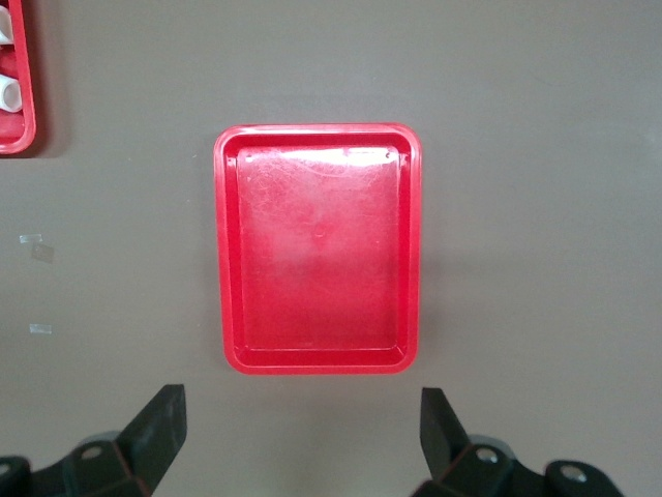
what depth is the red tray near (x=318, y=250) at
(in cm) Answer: 55.2
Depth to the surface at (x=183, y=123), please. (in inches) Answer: 20.9
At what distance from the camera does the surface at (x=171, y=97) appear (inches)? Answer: 20.7
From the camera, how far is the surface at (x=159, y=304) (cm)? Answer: 56.8
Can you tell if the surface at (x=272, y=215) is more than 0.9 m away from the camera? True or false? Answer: False.
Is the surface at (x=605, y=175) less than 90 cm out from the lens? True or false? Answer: True.
